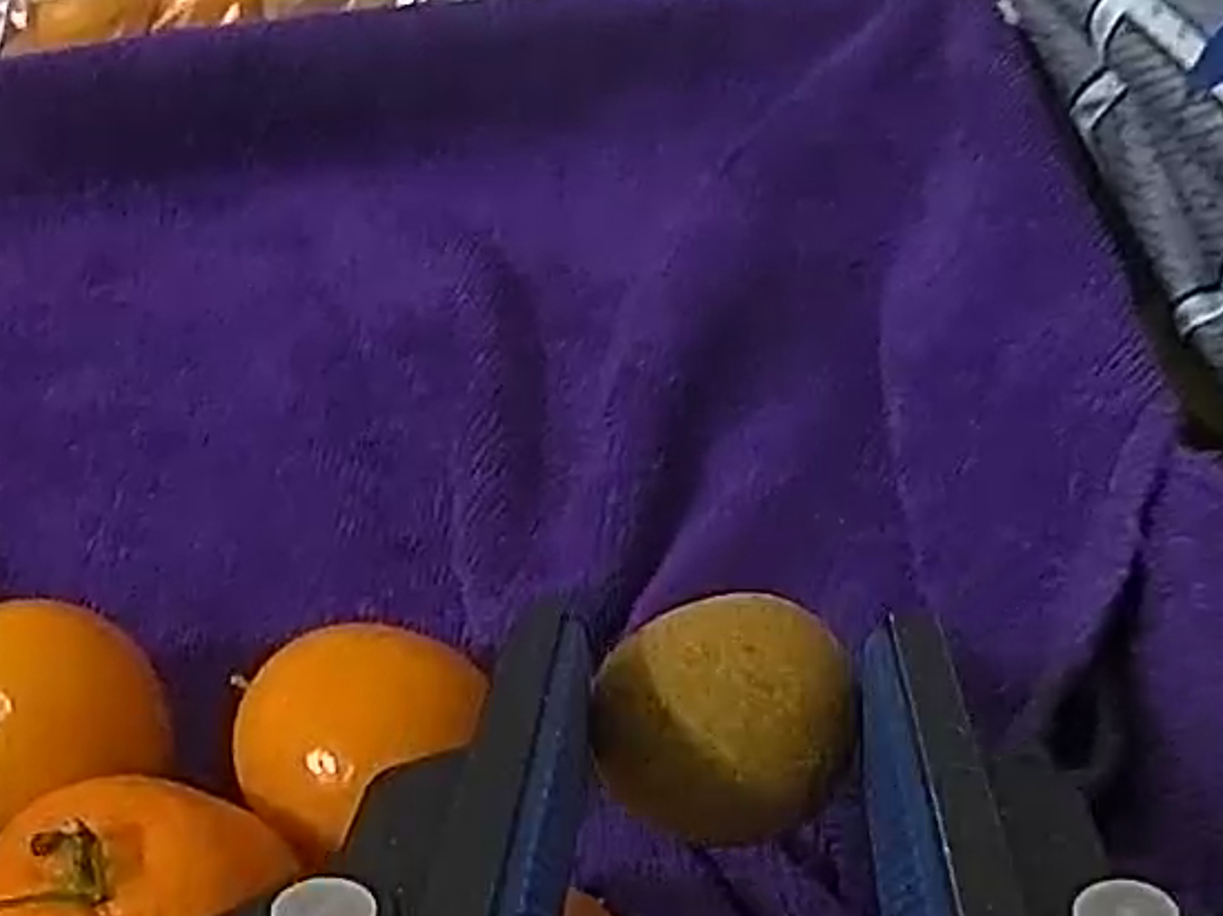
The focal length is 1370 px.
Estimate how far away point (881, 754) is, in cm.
10.5
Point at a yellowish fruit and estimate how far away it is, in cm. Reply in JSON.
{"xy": [728, 703], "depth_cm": 12.0}
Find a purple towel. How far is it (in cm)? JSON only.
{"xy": [643, 303], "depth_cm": 21.9}
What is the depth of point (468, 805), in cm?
9.0
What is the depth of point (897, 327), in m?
0.20
